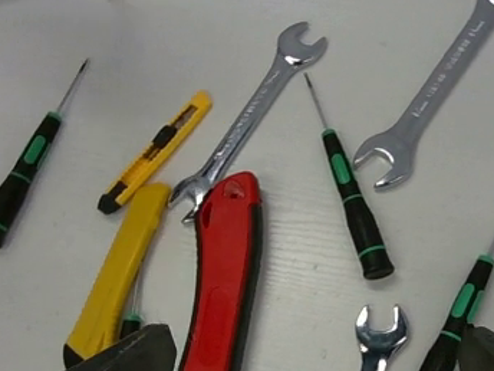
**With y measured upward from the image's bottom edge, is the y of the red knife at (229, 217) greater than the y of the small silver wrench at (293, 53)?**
no

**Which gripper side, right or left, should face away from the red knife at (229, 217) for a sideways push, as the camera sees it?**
right

